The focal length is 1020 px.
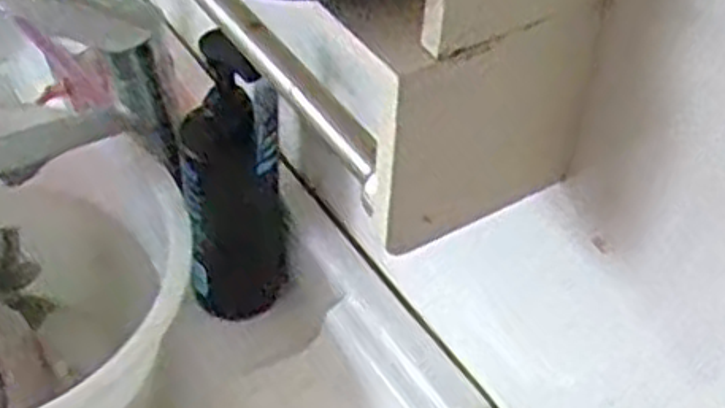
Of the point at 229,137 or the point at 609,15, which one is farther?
the point at 229,137

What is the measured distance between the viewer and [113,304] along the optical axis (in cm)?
76.5

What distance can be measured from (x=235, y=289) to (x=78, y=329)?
140 millimetres

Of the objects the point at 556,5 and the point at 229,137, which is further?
the point at 229,137

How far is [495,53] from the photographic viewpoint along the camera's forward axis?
0.37 meters

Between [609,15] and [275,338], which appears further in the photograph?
[275,338]

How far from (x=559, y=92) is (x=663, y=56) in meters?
0.04

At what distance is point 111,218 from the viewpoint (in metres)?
0.72

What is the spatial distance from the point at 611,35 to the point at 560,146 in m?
0.05

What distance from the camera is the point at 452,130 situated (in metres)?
0.39

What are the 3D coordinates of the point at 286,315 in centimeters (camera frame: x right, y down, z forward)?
(-5.2, 7.6, 70.1)

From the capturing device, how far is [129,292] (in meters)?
0.77

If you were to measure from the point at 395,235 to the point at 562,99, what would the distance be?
87mm

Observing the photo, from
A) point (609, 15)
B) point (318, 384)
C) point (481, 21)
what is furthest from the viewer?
point (318, 384)

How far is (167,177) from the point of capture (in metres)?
0.69

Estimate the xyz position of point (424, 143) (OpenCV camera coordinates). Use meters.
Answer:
(0.023, -0.023, 0.386)

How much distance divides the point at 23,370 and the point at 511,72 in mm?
407

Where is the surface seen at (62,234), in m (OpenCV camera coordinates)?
(-0.210, 0.021, 0.718)

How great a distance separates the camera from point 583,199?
456mm

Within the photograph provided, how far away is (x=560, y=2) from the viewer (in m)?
0.38

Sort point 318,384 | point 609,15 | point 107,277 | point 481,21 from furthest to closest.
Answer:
point 107,277
point 318,384
point 609,15
point 481,21

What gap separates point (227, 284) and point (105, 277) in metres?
0.10

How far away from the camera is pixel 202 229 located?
0.69 metres
